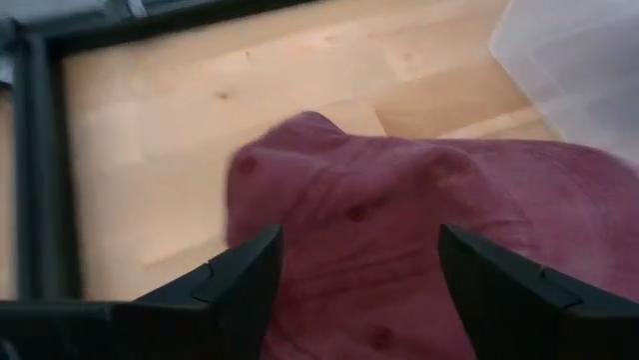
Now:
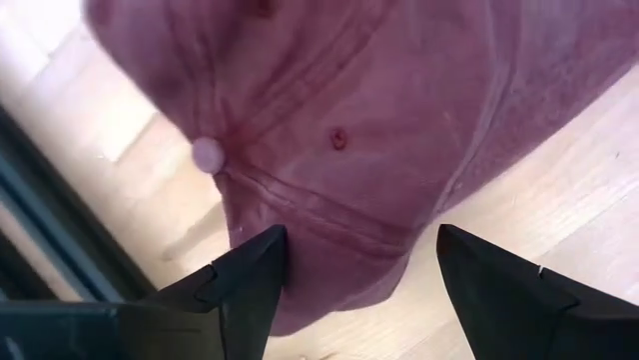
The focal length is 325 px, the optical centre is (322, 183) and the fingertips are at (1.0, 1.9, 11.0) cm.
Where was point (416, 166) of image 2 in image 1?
out of view
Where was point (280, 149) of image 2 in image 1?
[312, 321]
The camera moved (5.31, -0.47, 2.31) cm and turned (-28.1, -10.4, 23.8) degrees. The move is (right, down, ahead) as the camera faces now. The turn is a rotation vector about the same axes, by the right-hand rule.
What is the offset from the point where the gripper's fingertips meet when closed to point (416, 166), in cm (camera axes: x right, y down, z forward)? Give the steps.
Same point in image 1: out of view, so can't triangulate
Estimated depth ≈ 11.0 cm
Right of the camera = (x - centre x) × depth / focal length = (416 - 322) × 11.0 / 325 = 3.2 cm
Down from the camera = (y - centre y) × depth / focal length = (166 - 183) × 11.0 / 325 = -0.6 cm
From the fingertips = (right, down, depth) - fingertips = (3.2, -0.6, 11.0) - (1.0, 1.9, 11.0) = (2.2, -2.5, 0.0) cm
Would closing now pinch that exact spot? no
